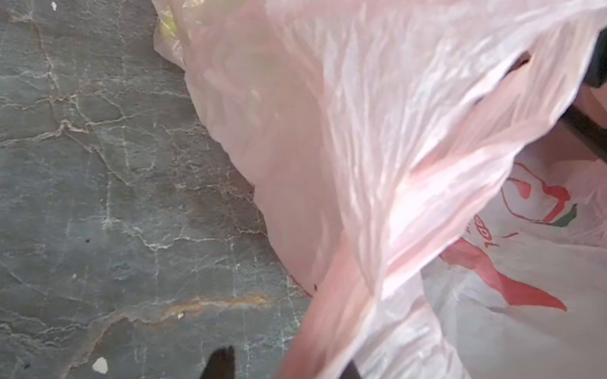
- closer one (the surface at column 84, row 127, the bag at column 396, row 19): The bag at column 396, row 19.
- real distance the surface at column 84, row 127 to the bag at column 396, row 19: 199 millimeters.
- depth to the surface at column 211, row 334: 233 millimeters.
- range the surface at column 26, row 197 to the surface at column 211, row 334: 108 millimeters.
- viewer distance to the surface at column 51, row 344: 206 millimeters.
- farther target (the surface at column 26, row 197, the surface at column 197, row 159): The surface at column 197, row 159.
- sensor-to-surface at column 187, row 207 distance: 246 millimeters.
- the surface at column 213, row 310 distance from lens: 236 millimeters.
